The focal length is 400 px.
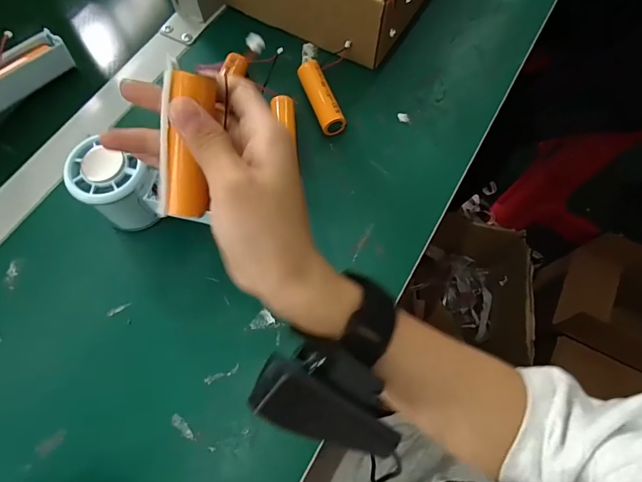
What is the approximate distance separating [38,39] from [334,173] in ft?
1.002

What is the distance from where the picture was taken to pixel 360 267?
1.026 feet

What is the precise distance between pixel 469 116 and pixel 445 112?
2.2 cm

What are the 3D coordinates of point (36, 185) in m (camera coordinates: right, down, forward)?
(-0.245, -0.048, 0.340)

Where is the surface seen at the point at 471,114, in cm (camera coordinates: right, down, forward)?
(14.0, -11.8, 36.9)

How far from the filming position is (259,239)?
0.174m

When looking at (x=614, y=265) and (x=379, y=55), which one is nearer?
(x=379, y=55)

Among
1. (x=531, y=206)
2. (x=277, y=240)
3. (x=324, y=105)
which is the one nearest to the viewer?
(x=277, y=240)

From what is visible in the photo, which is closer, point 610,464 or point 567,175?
point 610,464

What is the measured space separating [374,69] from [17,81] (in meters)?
0.332

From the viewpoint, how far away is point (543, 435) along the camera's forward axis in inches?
8.92

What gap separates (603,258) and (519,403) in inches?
31.61

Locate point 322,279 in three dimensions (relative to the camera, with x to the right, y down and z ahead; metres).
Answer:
(0.000, 0.019, 0.193)

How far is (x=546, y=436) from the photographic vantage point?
22.6cm

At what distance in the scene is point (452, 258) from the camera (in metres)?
0.872

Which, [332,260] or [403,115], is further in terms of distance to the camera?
[403,115]

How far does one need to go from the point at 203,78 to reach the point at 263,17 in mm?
268

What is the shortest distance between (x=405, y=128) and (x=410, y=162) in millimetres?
37

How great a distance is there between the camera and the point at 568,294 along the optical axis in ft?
2.847

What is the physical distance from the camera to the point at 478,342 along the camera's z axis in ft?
2.670

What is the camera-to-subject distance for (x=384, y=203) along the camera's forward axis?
33.4cm

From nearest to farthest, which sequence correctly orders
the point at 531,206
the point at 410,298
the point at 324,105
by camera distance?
the point at 324,105 → the point at 410,298 → the point at 531,206

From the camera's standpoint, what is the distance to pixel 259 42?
401mm
